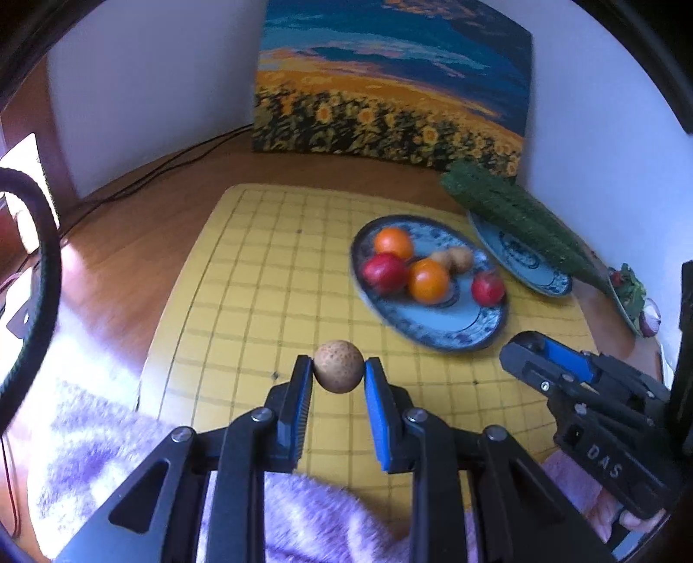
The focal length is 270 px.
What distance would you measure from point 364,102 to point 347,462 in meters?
0.421

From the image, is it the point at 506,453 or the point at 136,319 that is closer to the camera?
the point at 506,453

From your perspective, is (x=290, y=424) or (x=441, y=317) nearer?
(x=290, y=424)

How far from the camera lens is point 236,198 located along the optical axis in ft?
0.843

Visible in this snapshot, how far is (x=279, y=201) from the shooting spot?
260 mm

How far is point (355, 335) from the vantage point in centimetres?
18.0

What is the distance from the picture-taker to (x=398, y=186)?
32.4 cm

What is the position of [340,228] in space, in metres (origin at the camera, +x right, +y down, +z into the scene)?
(0.005, -0.064, 0.246)

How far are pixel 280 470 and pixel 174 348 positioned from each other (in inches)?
5.03

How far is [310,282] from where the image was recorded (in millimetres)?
202

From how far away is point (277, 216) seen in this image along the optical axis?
0.245m

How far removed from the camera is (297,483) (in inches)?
4.35

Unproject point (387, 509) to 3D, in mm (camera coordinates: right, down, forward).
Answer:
(30, 122, 112)

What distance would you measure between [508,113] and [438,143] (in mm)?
178

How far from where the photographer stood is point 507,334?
198mm

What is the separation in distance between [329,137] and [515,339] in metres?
0.352

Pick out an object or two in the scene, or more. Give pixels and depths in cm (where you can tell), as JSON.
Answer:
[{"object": "wooden table", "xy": [130, 243], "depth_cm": 20.5}, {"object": "yellow grid mat", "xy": [269, 282], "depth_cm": 19.7}, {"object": "purple towel", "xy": [108, 455]}, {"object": "small brown speckled fruit", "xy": [338, 366], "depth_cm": 10.9}]

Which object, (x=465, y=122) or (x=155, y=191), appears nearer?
(x=155, y=191)
